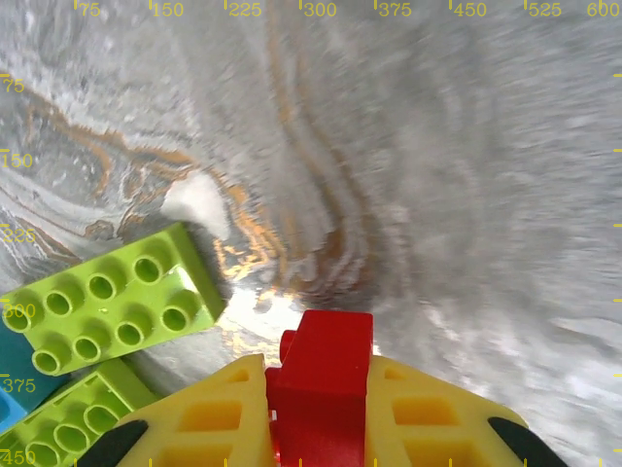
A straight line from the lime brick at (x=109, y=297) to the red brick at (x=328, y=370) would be 68 mm long.
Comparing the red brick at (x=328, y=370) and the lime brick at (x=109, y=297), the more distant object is the lime brick.
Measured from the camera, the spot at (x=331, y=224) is 108 mm away.
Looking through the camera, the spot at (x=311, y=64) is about 96 mm away.
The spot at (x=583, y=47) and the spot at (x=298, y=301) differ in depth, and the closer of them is the spot at (x=583, y=47).
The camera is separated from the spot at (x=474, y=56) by 91 mm.
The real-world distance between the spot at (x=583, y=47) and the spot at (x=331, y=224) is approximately 73 mm.
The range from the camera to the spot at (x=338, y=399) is 73 mm.
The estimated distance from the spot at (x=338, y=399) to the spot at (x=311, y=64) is 78 mm.
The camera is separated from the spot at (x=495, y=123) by 95 mm.
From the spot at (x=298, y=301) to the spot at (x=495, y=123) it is 73 mm.
